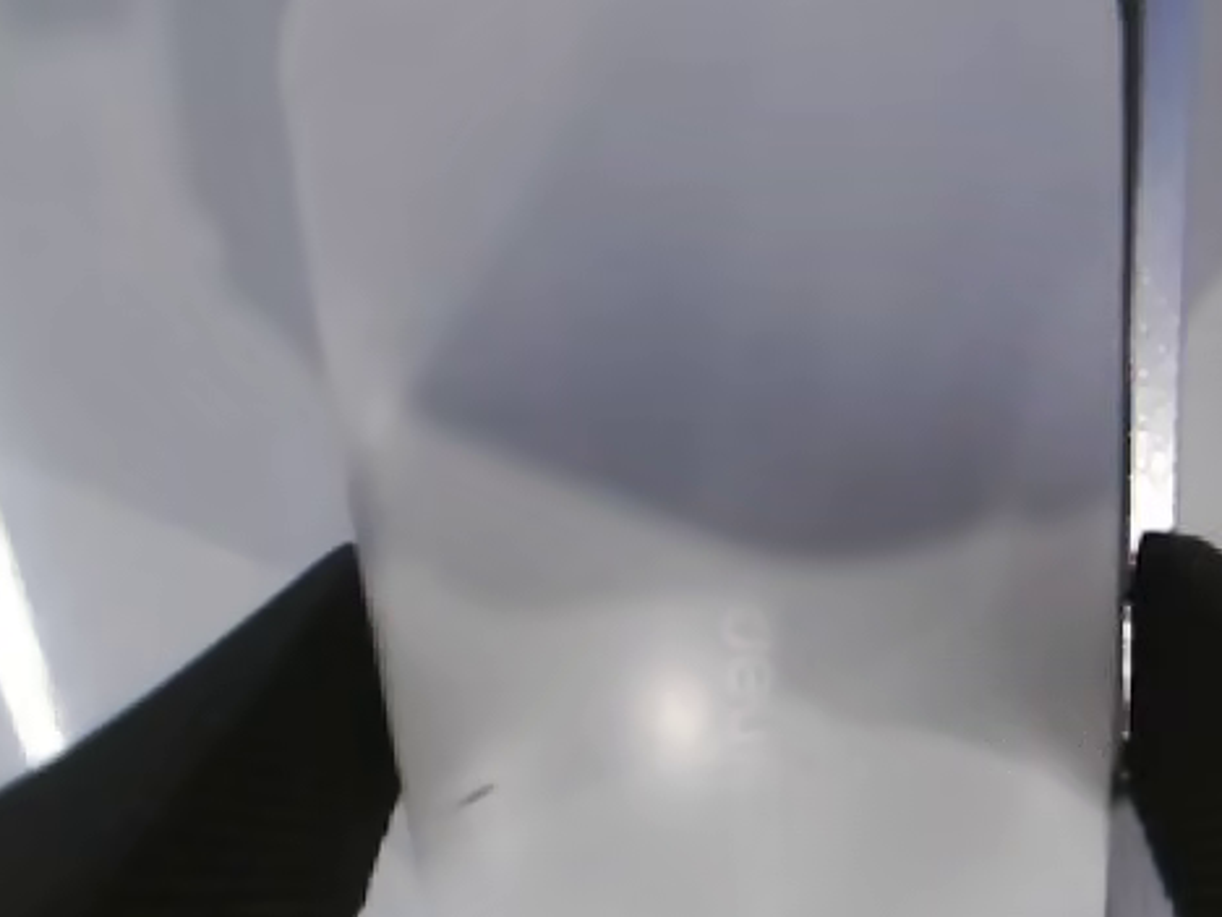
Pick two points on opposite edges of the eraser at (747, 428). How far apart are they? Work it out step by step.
Actual size ≈ 6.1 cm
Endpoints: (343, 428), (1121, 428)
Size in pixels = 1121 − 343 = 778 px
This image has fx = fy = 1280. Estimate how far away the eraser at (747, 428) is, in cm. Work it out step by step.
Depth = focal length × actual size / size in pixels = 1280 × 6.1 / 778 = 10.0 cm
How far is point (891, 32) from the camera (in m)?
0.09
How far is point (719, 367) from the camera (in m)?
0.10
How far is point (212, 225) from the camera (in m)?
0.13
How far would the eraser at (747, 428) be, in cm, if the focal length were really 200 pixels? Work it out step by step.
Depth = focal length × actual size / size in pixels = 200 × 6.1 / 778 = 1.6 cm
